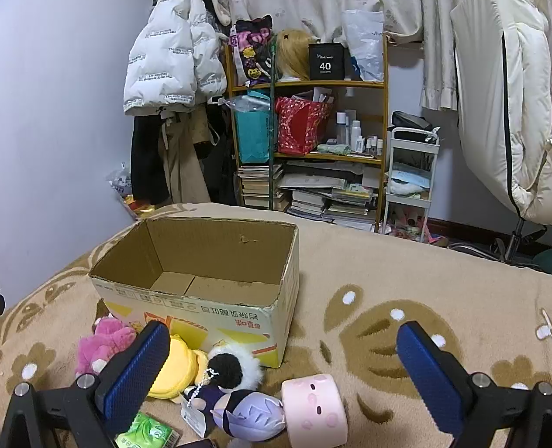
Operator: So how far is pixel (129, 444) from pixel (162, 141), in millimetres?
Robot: Somewhere around 1204 millimetres.
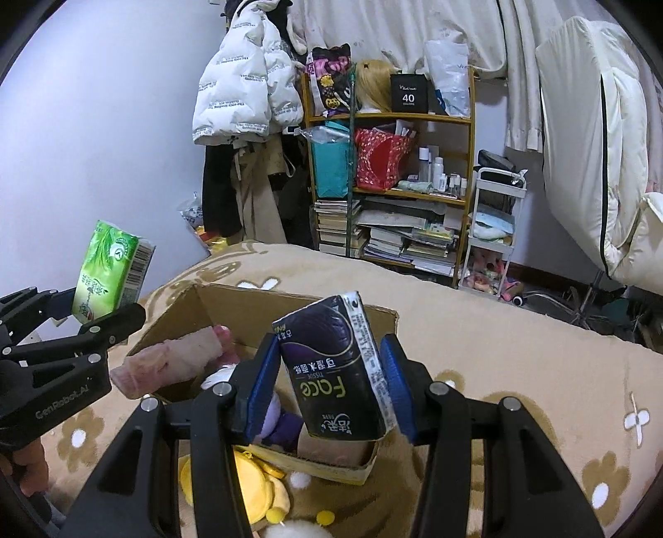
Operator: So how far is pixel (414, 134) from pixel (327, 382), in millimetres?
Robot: Somewhere around 1065 millimetres.
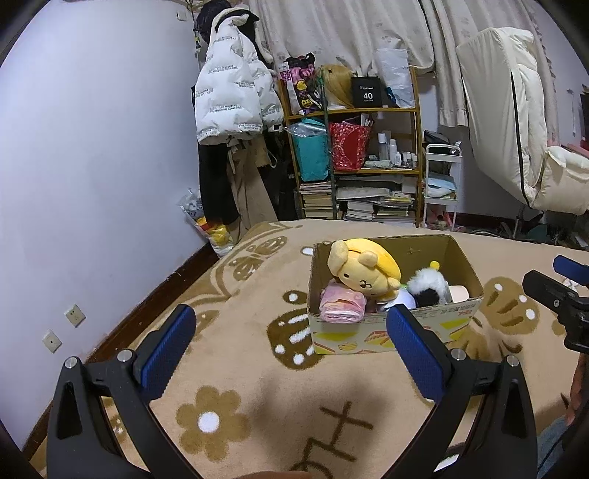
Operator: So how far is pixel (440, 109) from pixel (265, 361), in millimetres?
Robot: Somewhere around 1354 millimetres.
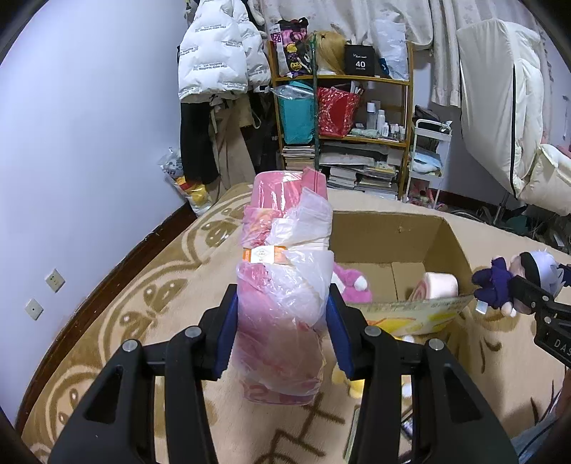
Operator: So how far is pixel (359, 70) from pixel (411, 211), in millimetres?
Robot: Somewhere around 753 millimetres.
